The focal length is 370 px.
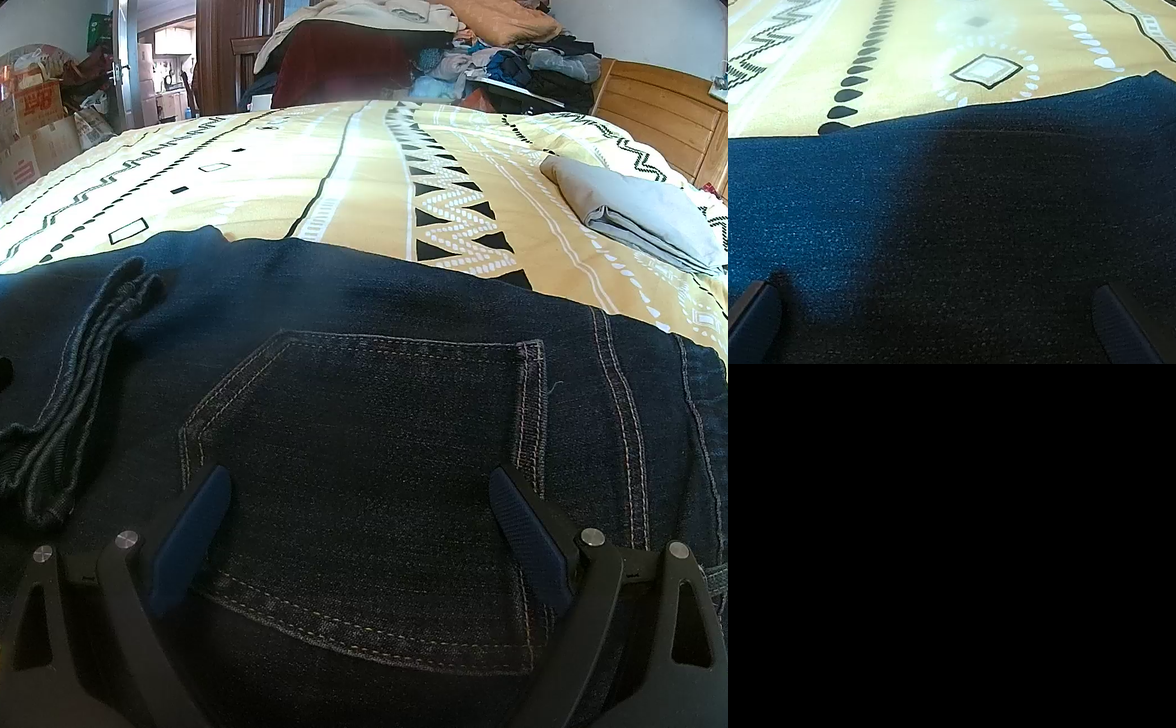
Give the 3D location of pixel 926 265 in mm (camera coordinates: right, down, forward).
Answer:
(-8, 26, 115)

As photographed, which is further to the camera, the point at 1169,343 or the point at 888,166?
the point at 888,166

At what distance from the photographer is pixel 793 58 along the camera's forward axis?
12.23 inches

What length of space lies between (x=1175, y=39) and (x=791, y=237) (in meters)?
0.335

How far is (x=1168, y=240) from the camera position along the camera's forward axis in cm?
11.5

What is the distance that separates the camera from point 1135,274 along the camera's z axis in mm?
107

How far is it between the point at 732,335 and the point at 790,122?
17.6 cm

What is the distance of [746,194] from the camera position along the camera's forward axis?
0.463ft

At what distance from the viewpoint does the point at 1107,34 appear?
0.280 meters

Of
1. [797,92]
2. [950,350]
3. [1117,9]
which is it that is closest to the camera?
[950,350]

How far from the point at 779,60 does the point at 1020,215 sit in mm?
292

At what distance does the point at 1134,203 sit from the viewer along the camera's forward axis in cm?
12.9

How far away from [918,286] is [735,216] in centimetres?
8.2

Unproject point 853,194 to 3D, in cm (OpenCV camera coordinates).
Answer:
(-3.8, 0.5, 13.8)

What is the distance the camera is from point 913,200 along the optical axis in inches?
5.27

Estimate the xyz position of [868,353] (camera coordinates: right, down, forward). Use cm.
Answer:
(-2.3, 4.8, 9.4)

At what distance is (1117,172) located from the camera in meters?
0.140

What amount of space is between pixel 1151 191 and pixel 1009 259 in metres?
0.067

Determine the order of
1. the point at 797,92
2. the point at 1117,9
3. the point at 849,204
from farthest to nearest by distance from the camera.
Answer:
the point at 1117,9, the point at 797,92, the point at 849,204

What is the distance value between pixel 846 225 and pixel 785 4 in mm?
530

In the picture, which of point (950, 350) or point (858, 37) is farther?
point (858, 37)

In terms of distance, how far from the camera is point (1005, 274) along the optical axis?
11.1cm
